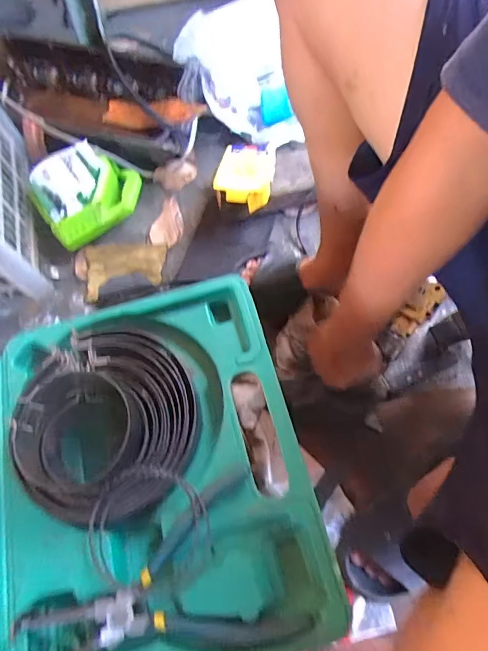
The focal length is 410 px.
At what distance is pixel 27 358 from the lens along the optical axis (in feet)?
1.13

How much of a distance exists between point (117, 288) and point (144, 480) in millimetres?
474

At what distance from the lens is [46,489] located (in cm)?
28.5

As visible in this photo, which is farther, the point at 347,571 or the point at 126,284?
the point at 126,284

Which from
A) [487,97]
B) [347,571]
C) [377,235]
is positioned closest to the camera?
[487,97]

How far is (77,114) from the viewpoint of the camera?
0.81 m

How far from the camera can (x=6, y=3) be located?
806 mm

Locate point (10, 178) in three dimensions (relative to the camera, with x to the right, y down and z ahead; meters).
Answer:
(-0.376, -0.237, 0.666)

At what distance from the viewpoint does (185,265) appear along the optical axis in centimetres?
71.8

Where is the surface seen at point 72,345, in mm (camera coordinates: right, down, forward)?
(-139, 16, 335)

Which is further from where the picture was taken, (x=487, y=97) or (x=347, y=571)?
(x=347, y=571)

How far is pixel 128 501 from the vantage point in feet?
0.93

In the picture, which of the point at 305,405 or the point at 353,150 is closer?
the point at 353,150

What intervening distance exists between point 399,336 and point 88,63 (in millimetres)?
755

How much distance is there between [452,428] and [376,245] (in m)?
0.42

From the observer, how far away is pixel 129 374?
1.043ft

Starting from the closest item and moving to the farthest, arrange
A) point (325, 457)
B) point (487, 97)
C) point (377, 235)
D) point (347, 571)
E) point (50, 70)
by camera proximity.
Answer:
point (487, 97) < point (377, 235) < point (347, 571) < point (325, 457) < point (50, 70)

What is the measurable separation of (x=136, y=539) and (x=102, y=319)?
0.577ft

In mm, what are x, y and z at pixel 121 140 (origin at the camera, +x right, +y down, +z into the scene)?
(-216, -326, 731)

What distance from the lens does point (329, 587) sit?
261 mm

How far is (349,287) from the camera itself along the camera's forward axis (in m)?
0.44

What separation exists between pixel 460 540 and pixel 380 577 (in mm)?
275

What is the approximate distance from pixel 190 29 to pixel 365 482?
0.81 meters
